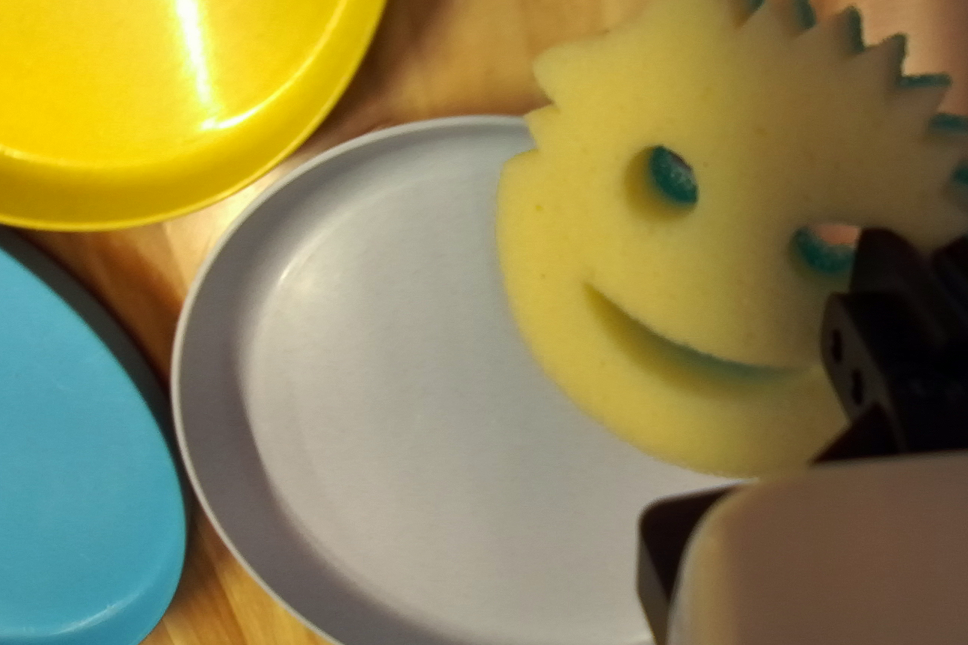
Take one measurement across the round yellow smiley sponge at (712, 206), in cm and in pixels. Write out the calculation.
True span ≈ 9.3 cm
Edge pixels: (583, 408), (835, 17)
Span in pixels = √((835 − 583)² + (408 − 17)²) = 465 px
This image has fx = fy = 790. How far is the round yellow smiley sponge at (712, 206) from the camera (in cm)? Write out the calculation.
Depth = focal length × true span ÷ span in pixels = 790 × 9.3 ÷ 465 = 15.8 cm
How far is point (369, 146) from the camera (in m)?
0.24
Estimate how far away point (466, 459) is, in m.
0.31
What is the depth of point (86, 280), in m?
0.30
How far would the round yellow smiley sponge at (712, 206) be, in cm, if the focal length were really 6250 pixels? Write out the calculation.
Depth = focal length × true span ÷ span in pixels = 6250 × 9.3 ÷ 465 = 125.0 cm
